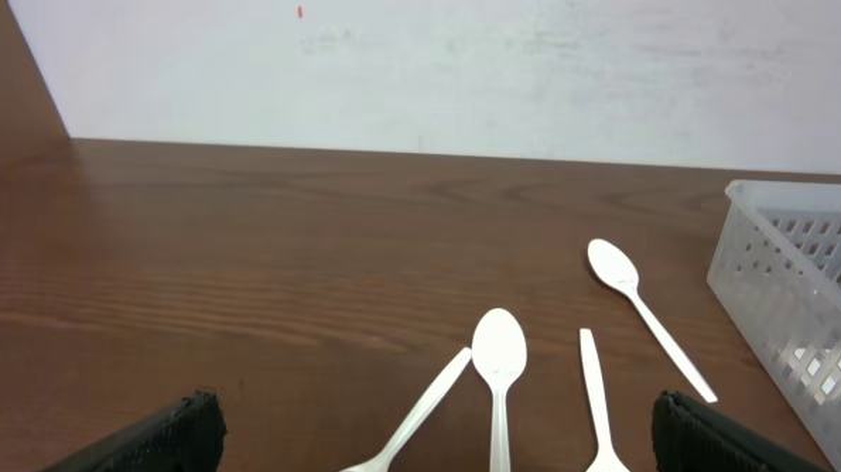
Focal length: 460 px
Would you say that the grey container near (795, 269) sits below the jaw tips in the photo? no
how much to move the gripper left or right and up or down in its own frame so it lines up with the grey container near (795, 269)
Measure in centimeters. right by 22.2 / down by 5.8
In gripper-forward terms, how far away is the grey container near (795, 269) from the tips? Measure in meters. 0.175
